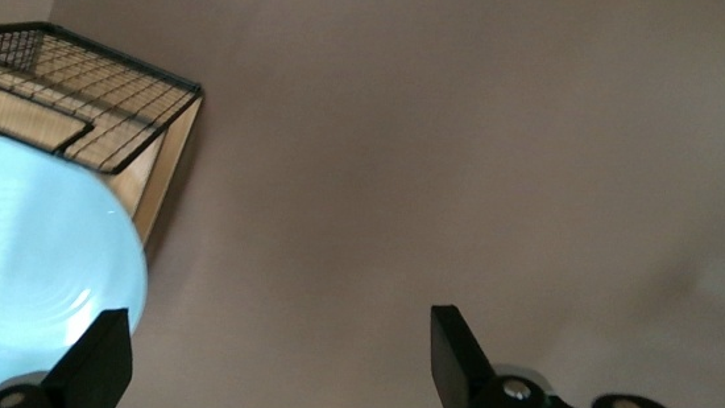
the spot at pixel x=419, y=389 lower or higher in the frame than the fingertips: Lower.
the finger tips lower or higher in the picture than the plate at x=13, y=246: Lower.
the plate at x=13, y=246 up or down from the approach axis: Down.
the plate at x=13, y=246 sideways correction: Left by 19.1 cm.
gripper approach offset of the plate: 17.7 cm.
